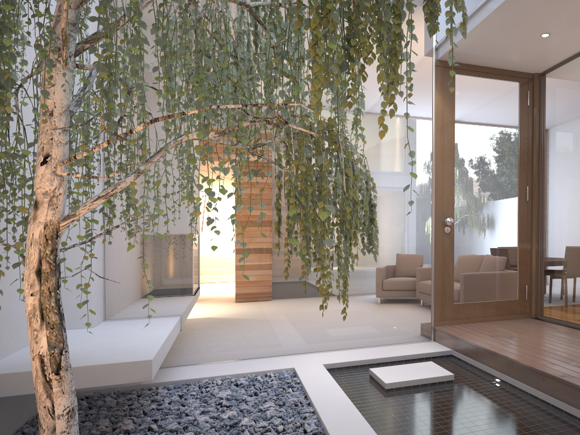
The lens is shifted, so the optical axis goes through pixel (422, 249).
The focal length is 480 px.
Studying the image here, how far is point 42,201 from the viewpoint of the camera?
54.8 inches

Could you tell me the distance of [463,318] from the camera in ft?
14.9

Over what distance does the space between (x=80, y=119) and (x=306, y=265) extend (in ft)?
2.32

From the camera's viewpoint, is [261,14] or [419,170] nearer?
[261,14]

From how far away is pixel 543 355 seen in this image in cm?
327

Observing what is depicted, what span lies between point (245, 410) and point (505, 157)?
10.6 ft

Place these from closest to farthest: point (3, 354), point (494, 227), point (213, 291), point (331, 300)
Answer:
1. point (3, 354)
2. point (213, 291)
3. point (331, 300)
4. point (494, 227)

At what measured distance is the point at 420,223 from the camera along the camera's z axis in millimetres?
4356

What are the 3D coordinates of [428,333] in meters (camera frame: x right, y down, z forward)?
(0.06, 0.77, 4.41)

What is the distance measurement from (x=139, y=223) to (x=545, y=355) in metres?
3.10

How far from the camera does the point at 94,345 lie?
2622 millimetres

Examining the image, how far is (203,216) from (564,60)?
11.2 ft

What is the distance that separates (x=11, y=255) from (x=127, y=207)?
0.77m

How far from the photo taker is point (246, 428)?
2.50 meters

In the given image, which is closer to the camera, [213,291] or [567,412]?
[567,412]

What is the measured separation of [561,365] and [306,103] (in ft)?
9.38

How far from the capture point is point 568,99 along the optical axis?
4392 millimetres

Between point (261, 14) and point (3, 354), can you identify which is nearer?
point (261, 14)

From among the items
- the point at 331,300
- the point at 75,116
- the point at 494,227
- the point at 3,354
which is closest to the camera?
the point at 75,116

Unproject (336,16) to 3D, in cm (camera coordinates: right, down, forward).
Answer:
(-22, -55, 113)

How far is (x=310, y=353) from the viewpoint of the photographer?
13.1 ft

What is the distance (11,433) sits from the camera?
2.42m

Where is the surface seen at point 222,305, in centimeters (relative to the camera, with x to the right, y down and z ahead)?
(-157, 44, 373)
